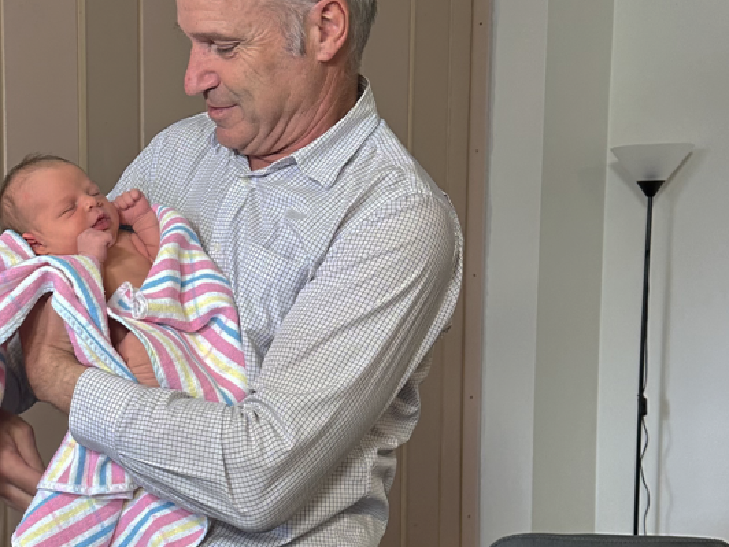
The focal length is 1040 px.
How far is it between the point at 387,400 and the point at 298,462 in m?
0.16

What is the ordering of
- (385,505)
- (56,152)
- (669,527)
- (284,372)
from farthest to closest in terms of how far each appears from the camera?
1. (669,527)
2. (56,152)
3. (385,505)
4. (284,372)

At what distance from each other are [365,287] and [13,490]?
0.55 m

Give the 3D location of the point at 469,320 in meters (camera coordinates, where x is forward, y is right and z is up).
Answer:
(3.28, 0.32, -0.14)

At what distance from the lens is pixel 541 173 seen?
10.9ft

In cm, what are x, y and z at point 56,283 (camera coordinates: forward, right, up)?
(125, -38, -1)

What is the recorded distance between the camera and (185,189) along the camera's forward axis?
1584mm

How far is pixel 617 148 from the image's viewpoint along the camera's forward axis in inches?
131

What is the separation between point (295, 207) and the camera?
137 cm

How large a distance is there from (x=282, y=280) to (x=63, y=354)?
0.96ft

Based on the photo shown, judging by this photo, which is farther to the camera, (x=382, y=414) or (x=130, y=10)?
(x=130, y=10)

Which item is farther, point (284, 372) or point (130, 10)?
point (130, 10)

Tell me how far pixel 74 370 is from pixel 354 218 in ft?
1.29

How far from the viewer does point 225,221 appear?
1.45 meters

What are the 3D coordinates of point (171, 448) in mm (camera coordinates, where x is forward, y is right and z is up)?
(1128, -211, -193)

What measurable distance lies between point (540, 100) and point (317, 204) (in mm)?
2086

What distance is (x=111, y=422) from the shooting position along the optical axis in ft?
3.76

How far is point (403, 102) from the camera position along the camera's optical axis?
2.98m

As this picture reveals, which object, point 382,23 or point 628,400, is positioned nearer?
point 382,23

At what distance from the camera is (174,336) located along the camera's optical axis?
1.30 m

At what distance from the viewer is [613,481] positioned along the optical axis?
3558 mm

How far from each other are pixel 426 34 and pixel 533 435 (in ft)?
4.16

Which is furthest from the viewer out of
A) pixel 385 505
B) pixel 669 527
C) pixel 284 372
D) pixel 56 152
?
pixel 669 527
